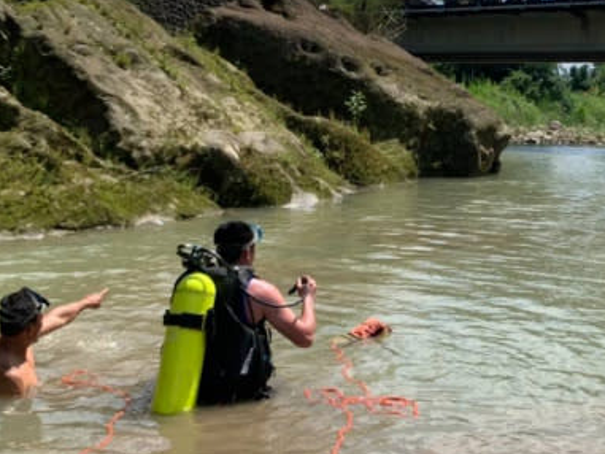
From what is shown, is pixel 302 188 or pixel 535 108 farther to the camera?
pixel 535 108

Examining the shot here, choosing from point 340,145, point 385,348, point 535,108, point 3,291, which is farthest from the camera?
point 535,108

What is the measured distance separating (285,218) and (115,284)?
190 inches

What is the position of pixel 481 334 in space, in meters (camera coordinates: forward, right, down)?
(6.45, 1.21, 0.73)

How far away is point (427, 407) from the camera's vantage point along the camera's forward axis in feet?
16.3

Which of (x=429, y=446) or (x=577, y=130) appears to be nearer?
(x=429, y=446)

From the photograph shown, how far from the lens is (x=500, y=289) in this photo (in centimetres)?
805

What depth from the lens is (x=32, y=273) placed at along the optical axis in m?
8.29

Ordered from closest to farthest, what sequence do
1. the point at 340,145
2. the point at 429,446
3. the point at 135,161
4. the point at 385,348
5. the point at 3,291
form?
the point at 429,446 < the point at 385,348 < the point at 3,291 < the point at 135,161 < the point at 340,145

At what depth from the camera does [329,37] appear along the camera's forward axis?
20718mm

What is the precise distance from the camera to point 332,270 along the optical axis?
882 cm

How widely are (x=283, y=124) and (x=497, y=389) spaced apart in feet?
39.4

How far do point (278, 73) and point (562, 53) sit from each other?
15.4m

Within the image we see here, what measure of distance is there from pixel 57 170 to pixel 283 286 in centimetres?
418

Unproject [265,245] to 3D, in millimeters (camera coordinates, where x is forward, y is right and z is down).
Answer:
(10265, -369, 189)

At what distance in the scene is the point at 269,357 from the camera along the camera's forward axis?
5028mm

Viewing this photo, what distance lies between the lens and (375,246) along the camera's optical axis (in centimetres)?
1032

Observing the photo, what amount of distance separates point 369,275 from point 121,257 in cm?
232

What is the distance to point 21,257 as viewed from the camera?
9.01 m

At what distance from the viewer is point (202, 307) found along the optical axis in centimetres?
459

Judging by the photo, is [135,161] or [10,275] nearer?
[10,275]

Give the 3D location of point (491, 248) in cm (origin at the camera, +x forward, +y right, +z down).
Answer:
(1046, 208, 24)

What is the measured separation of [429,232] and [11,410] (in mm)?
7359
